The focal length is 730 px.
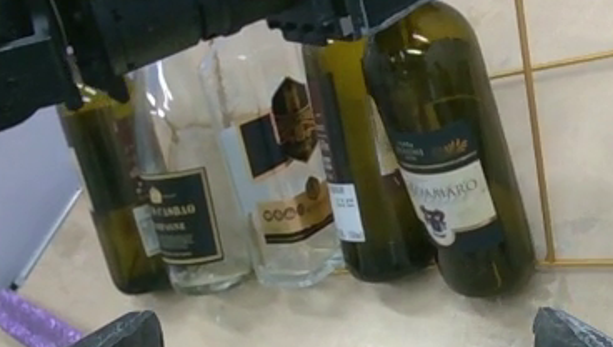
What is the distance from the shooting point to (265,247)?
60.3 centimetres

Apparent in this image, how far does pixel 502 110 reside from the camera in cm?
64.3

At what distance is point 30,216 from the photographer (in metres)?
0.90

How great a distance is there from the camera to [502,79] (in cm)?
66.1

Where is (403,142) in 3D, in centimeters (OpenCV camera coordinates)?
(6.4, -1.9, 47.1)

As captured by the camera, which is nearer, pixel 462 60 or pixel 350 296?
pixel 462 60

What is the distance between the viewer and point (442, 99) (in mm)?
452

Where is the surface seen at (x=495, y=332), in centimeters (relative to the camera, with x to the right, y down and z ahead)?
(14.4, 12.1, 53.5)

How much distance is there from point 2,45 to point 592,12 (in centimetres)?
51.5

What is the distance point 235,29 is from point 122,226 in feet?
1.08

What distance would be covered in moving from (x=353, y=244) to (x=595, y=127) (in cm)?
22.3

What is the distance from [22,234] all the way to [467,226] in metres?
0.61

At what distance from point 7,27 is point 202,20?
89 mm

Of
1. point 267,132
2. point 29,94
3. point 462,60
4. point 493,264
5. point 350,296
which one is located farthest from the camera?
point 350,296

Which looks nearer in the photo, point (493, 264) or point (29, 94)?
point (29, 94)

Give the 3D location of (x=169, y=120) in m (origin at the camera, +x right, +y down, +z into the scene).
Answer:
(-0.113, -0.042, 0.615)

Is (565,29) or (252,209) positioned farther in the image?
(565,29)

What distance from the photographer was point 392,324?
58.2 cm

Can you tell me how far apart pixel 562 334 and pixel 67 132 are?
594mm

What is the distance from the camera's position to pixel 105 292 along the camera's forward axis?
30.08 inches

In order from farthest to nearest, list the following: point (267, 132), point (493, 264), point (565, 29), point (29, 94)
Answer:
1. point (565, 29)
2. point (267, 132)
3. point (493, 264)
4. point (29, 94)

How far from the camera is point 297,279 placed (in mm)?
609

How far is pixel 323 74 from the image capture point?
0.53 metres
